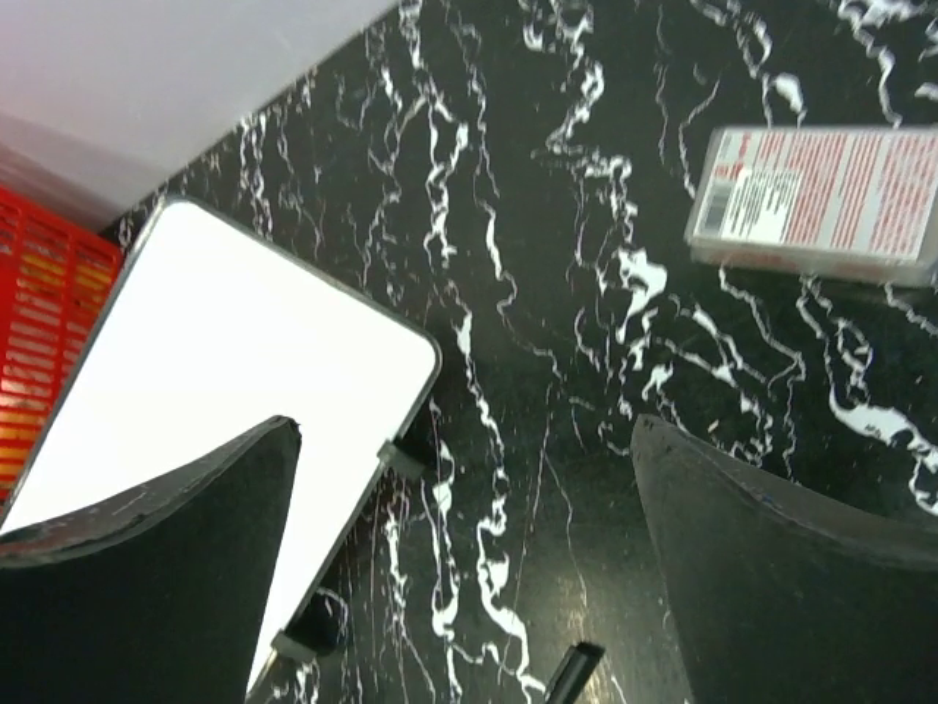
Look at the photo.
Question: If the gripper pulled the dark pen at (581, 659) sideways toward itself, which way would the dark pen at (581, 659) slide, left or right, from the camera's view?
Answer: left

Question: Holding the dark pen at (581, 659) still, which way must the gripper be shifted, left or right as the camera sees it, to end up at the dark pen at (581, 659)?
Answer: right

